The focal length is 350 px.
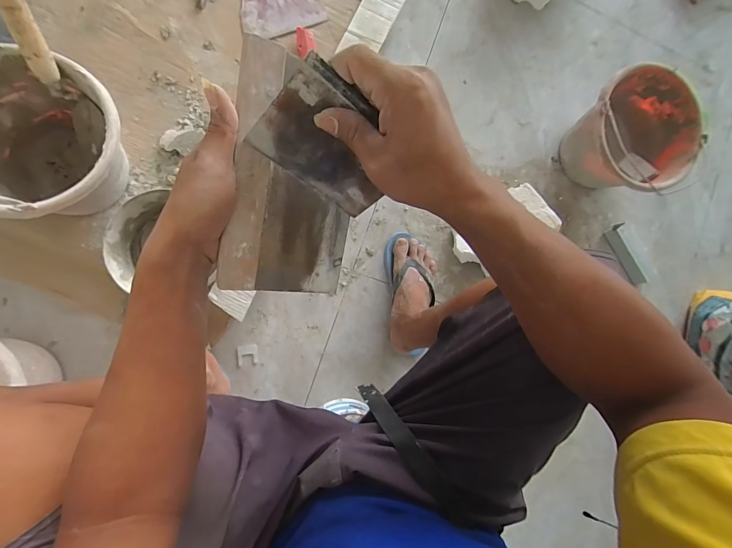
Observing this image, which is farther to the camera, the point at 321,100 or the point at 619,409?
the point at 619,409

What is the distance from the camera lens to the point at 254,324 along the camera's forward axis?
27.74 inches

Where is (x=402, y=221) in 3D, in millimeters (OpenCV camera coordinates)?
(80, -114, 763)

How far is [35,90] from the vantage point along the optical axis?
1.803ft

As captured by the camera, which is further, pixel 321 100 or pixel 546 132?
pixel 546 132

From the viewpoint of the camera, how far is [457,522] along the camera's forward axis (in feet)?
1.244

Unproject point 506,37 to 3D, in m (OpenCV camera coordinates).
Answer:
(0.324, -0.544, 0.805)

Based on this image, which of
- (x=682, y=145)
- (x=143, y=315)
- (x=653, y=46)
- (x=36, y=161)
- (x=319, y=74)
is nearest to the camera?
(x=319, y=74)

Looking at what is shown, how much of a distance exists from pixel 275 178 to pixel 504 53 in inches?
30.11

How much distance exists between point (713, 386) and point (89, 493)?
1.421ft

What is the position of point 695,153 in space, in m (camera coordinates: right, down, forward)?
(0.655, -0.241, 0.696)

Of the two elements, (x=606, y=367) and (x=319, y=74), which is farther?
(x=606, y=367)

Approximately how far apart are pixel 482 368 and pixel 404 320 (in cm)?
30.1

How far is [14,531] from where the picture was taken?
0.834 ft

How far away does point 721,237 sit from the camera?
0.910 meters

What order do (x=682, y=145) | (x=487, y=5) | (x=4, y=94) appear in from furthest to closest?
(x=487, y=5) > (x=682, y=145) > (x=4, y=94)

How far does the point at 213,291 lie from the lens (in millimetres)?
651

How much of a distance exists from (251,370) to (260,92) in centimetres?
56.6

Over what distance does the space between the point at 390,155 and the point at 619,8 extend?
1.081 m

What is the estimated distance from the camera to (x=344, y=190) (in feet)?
1.021

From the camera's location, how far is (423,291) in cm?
71.7

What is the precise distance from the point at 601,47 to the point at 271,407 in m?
1.106

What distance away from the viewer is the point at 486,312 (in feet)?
1.273
